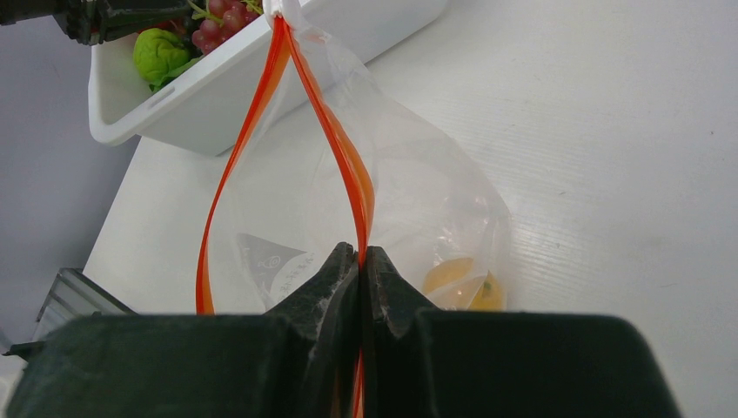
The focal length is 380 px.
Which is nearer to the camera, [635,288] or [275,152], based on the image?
[635,288]

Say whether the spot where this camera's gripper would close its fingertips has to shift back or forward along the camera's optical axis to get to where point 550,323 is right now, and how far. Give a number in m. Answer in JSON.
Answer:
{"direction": "back", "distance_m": 0.115}

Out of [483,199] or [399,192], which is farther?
[399,192]

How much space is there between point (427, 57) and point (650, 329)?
1.082 ft

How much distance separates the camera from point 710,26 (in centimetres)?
31.5

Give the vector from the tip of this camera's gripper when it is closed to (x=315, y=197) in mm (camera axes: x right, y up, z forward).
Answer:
(-54, 30, 269)

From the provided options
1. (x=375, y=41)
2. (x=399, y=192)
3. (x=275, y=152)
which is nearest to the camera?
(x=399, y=192)

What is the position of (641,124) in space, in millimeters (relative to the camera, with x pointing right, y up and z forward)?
(237, 71, 319)

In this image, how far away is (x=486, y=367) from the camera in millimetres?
32

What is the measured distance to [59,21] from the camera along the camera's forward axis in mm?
315

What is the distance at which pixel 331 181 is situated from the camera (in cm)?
41.5

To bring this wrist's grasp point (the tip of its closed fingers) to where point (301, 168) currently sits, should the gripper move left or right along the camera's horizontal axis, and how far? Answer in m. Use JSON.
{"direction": "left", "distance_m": 0.072}

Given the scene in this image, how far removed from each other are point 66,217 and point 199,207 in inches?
10.48

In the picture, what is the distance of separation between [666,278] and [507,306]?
12.0 cm

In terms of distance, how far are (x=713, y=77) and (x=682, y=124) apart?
4.5 centimetres

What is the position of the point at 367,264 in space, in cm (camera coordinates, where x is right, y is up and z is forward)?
(0.1, -1.9, 12.5)

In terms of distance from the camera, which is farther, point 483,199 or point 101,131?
point 101,131

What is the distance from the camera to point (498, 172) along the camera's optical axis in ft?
1.181

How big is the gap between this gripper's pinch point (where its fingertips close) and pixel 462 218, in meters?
0.229

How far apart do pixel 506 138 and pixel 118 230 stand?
22.70 inches

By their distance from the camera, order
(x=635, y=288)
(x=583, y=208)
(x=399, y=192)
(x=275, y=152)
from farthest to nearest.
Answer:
1. (x=275, y=152)
2. (x=399, y=192)
3. (x=583, y=208)
4. (x=635, y=288)

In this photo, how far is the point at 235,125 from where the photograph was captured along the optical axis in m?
0.463

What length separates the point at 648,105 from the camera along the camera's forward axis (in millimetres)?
320

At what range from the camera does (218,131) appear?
45.9cm

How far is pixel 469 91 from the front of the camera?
39.1 cm

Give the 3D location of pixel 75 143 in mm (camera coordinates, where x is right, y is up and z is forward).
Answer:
(-448, 99, 571)

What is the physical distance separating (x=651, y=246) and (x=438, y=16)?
31.6cm
